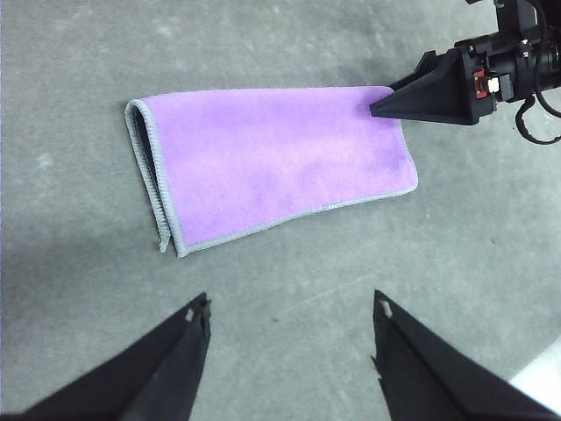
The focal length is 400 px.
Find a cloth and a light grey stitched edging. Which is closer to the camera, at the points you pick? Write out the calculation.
Cloth: at (237, 162), depth ~ 31.1 cm
Light grey stitched edging: at (156, 183), depth ~ 28.1 cm
Depths: 28.1 < 31.1
Closer to the camera: light grey stitched edging
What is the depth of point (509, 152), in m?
0.53
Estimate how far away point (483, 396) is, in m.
0.07
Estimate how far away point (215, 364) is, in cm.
27.0
